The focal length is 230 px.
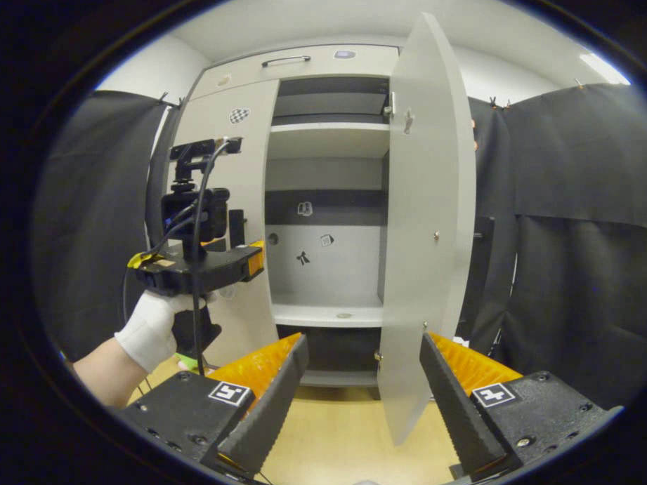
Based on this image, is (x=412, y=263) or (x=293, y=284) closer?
(x=412, y=263)

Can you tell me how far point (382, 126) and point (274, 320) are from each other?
0.506 metres

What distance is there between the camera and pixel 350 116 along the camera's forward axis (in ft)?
2.029

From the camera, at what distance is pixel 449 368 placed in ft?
0.280

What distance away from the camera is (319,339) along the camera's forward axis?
0.643 metres

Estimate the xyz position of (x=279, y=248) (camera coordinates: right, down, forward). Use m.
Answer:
(-0.153, 0.021, 0.764)

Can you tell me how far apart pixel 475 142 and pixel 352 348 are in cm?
112.7

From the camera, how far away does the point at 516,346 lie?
741mm

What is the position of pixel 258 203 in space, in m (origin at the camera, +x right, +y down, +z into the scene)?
(-0.123, -0.081, 0.404)

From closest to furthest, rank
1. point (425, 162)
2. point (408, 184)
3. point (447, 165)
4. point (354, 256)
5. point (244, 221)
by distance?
1. point (447, 165)
2. point (425, 162)
3. point (408, 184)
4. point (244, 221)
5. point (354, 256)

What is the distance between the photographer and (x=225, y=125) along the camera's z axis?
383mm

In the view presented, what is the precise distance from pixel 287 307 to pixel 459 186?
1.822 feet

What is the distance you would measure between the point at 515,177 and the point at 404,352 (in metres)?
1.098

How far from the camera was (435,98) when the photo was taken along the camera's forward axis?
0.154 metres

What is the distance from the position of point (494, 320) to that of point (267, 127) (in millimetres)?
1372

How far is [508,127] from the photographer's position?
71.5 centimetres

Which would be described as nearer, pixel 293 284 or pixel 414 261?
pixel 414 261

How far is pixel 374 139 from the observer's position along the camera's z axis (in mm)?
434

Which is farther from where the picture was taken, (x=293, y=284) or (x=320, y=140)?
(x=293, y=284)

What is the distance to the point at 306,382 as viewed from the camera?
541 mm

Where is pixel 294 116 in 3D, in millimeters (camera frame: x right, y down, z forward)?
(-115, -473, 638)

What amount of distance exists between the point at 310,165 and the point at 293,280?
0.443 metres

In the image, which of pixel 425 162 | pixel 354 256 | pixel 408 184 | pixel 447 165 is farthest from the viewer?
pixel 354 256
